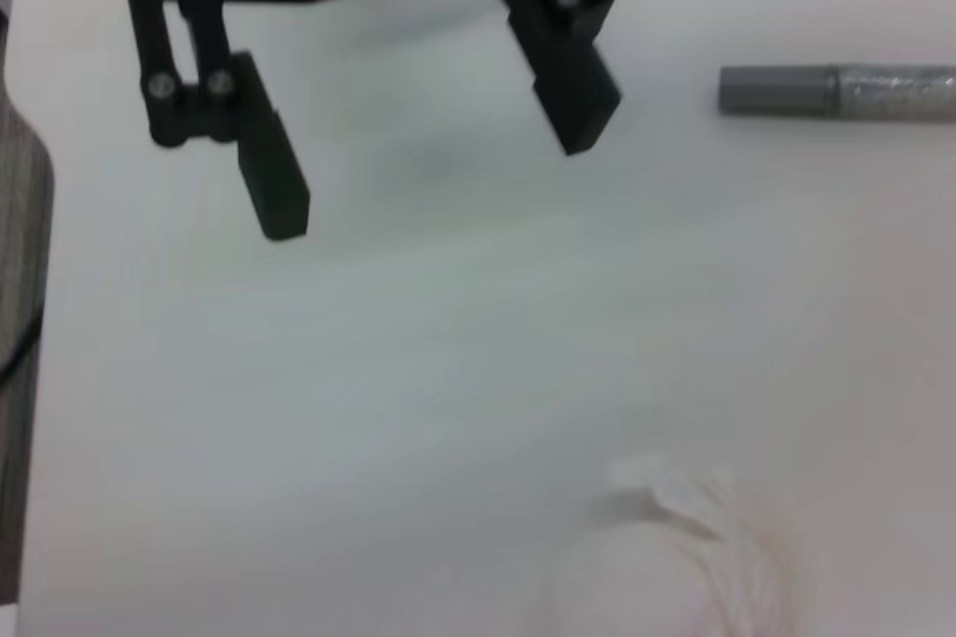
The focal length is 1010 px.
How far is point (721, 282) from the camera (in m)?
0.275
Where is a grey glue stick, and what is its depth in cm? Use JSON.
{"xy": [840, 89], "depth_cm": 28.6}
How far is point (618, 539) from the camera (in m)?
0.246
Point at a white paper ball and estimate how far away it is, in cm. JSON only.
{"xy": [673, 554], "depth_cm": 24.2}
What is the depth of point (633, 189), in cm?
29.6
